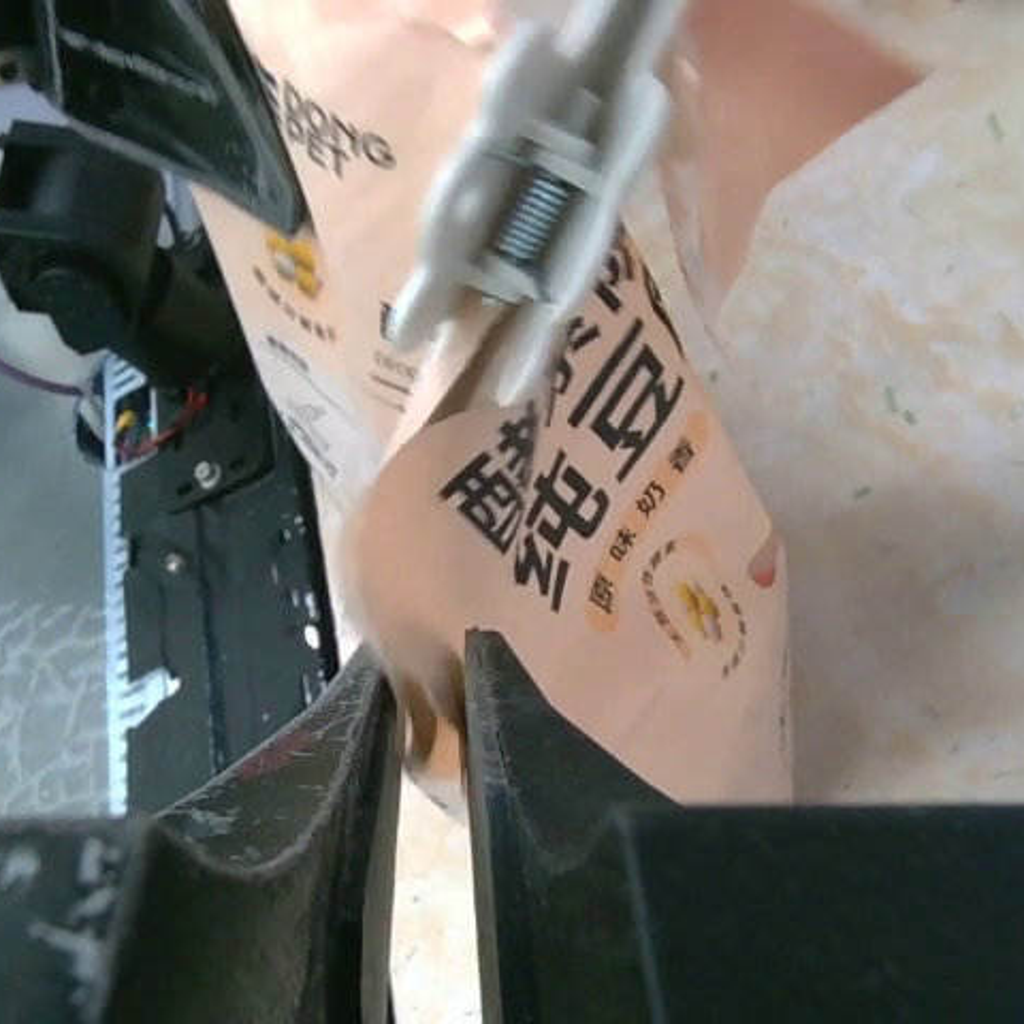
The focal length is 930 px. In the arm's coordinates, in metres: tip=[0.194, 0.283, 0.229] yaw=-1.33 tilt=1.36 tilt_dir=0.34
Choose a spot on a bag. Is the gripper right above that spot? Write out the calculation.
Bag: pixel (449, 538)
Where the gripper would land: (704, 826)
Gap right in the image ≈ 0.009 m (measured parallel to the ground, though from here the point appears left of the landing spot)
Gap up in the image ≈ 0.009 m
Image right, in the arm's axes = (cos(yaw), sin(yaw)) = (cos(-1.33), sin(-1.33)) = (0.238, -0.971)
Image up, in the arm's axes = (-sin(yaw), cos(yaw)) = (0.971, 0.238)
Move = gap right × image right + gap up × image up = 0.009 × (0.238, -0.971) + 0.009 × (0.971, 0.238) = (0.011, -0.007) m
Goal = tip + move = (0.194, 0.283) + (0.011, -0.007) = (0.205, 0.276) m
Length of the move = √(0.011² + (-0.007)²) = 0.013 m
Lined up (within 0.02 m)? 0.013 < 0.02, so yes
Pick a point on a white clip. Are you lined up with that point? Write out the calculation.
White clip: pixel (549, 161)
Where the gripper would land: (704, 826)
Gap right in the image ≈ 0.038 m (measured parallel to the ground, though from here the point appears left of the landing spot)
Gap up in the image ≈ 0.039 m
Image right, in the arm's axes = (cos(yaw), sin(yaw)) = (cos(-1.33), sin(-1.33)) = (0.238, -0.971)
Image up, in the arm's axes = (-sin(yaw), cos(yaw)) = (0.971, 0.238)
Move = gap right × image right + gap up × image up = 0.038 × (0.238, -0.971) + 0.039 × (0.971, 0.238) = (0.047, -0.028) m
Goal = tip + move = (0.194, 0.283) + (0.047, -0.028) = (0.241, 0.255) m
Length of the move = √(0.047² + (-0.028)²) = 0.055 m
Lined up (within 0.02 m)? 0.055 ≥ 0.02, so no
